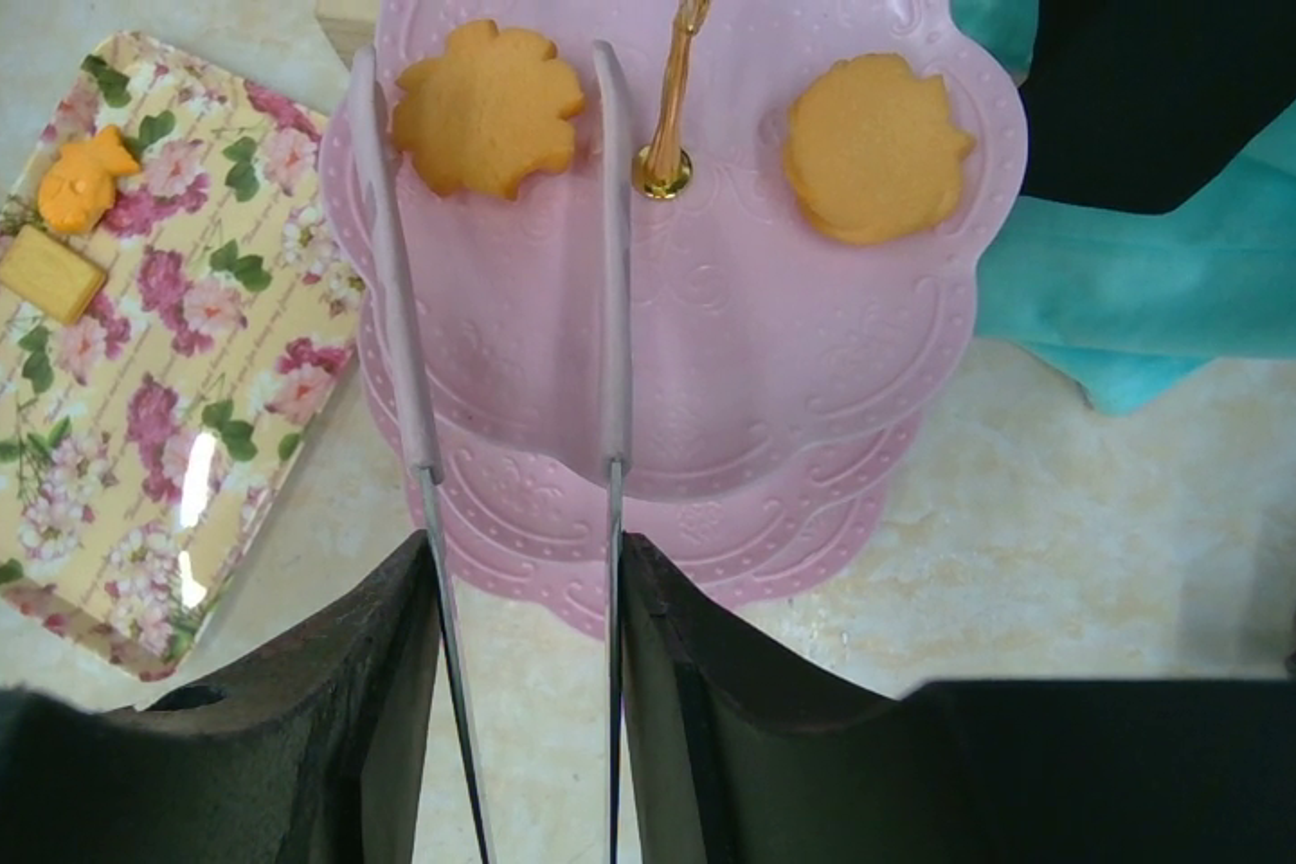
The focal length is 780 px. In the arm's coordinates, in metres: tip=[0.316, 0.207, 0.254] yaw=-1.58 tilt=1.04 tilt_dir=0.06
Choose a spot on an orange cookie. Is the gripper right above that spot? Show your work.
Orange cookie: at (492, 99)
Where the gripper would land: (574, 556)
Error right in the image: about -0.011 m
Error up in the image: about 0.100 m
Image right, in the arm's axes = (cos(yaw), sin(yaw)) = (cos(-1.58), sin(-1.58)) = (-0.009, -1.000)
Image up, in the arm's axes = (-sin(yaw), cos(yaw)) = (1.000, -0.009)
Move = error right * image right + error up * image up = -0.011 * (-0.009, -1.000) + 0.100 * (1.000, -0.009) = (0.100, 0.010) m
New position = tip + move = (0.316, 0.207) + (0.100, 0.010) = (0.416, 0.217) m
Length of the move = sqrt(0.100^2 + 0.010^2) = 0.100 m
Lined up (within 0.02 m)? 0.100 >= 0.02, so no
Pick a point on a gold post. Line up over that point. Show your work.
Gold post: at (661, 166)
Where the gripper would land: (574, 556)
Error right in the image: about 0.027 m
Error up in the image: about 0.085 m
Image right, in the arm's axes = (cos(yaw), sin(yaw)) = (cos(-1.58), sin(-1.58)) = (-0.009, -1.000)
Image up, in the arm's axes = (-sin(yaw), cos(yaw)) = (1.000, -0.009)
Move = error right * image right + error up * image up = 0.027 * (-0.009, -1.000) + 0.085 * (1.000, -0.009) = (0.085, -0.028) m
New position = tip + move = (0.316, 0.207) + (0.085, -0.028) = (0.401, 0.179) m
Length of the move = sqrt(0.085^2 + (-0.028)^2) = 0.089 m
Lined up to begin with (within 0.02 m)? 0.089 >= 0.02, so no
